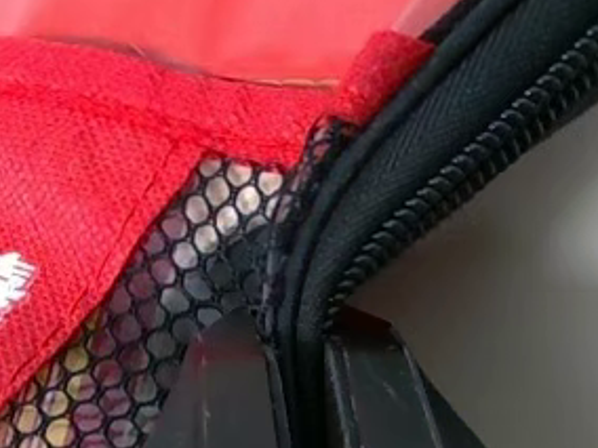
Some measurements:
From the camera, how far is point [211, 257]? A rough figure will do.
4 inches
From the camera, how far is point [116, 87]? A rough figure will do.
4 inches
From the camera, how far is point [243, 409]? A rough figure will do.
3 inches
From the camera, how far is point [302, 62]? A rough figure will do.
4 inches
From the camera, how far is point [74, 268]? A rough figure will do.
4 inches
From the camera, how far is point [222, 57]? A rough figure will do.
4 inches
